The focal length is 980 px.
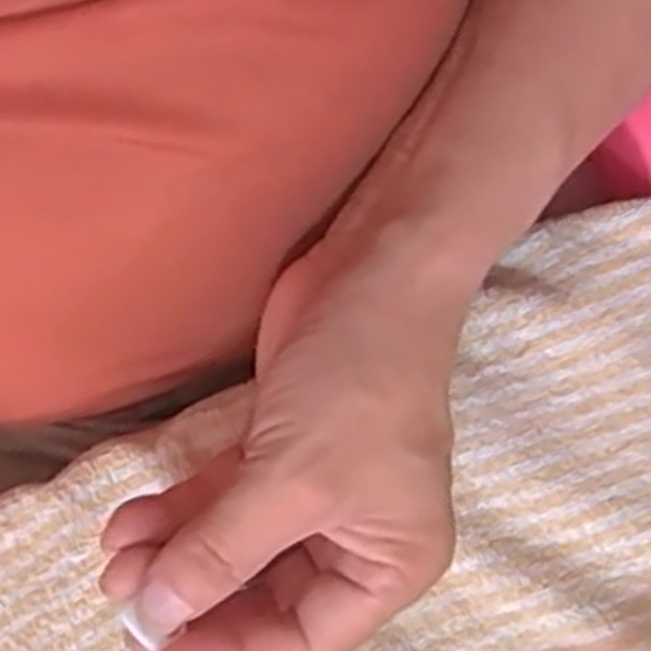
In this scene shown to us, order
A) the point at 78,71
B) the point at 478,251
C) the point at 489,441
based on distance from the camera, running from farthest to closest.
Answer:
the point at 489,441 → the point at 478,251 → the point at 78,71

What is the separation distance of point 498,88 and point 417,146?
3.0 cm

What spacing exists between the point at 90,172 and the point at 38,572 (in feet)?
0.474

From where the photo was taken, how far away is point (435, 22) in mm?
301

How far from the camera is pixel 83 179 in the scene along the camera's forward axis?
0.276 meters

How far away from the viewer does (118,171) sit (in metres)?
0.277

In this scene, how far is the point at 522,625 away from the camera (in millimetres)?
325

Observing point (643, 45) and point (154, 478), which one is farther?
point (154, 478)

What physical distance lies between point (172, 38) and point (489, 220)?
0.101 meters

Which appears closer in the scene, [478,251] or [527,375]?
[478,251]

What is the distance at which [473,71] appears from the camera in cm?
30.2

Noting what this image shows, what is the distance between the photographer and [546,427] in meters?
0.335

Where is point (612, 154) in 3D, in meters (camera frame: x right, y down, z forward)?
(0.109, -0.065, 0.362)

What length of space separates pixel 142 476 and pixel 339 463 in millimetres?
107

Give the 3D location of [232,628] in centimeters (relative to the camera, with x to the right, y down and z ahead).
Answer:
(-2.6, 8.5, 28.0)

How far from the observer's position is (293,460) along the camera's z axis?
0.839ft

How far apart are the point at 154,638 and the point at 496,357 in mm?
144

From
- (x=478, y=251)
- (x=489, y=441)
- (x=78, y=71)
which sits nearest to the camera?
(x=78, y=71)

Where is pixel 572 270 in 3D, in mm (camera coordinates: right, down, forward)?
(88, -20, 342)

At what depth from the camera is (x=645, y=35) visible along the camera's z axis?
0.982ft

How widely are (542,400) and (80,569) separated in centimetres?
16.6

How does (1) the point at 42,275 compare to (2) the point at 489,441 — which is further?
(2) the point at 489,441

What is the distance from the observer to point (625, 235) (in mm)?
341
